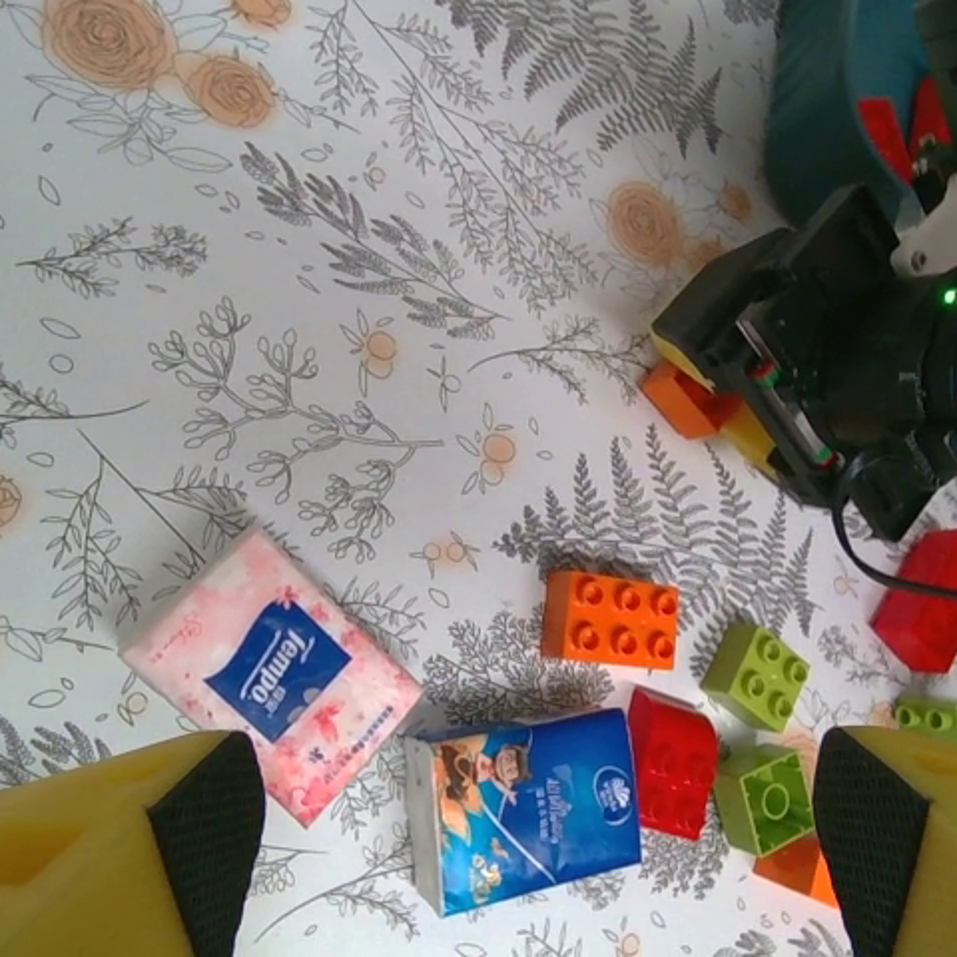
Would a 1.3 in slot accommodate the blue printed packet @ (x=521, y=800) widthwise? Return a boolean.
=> False
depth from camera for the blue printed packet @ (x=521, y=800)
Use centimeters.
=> 25.0 cm
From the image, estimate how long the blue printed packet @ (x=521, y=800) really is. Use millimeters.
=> 78 mm
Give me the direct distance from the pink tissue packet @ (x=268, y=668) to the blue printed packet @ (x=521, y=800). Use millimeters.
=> 92 mm
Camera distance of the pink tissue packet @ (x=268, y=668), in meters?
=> 0.224 m
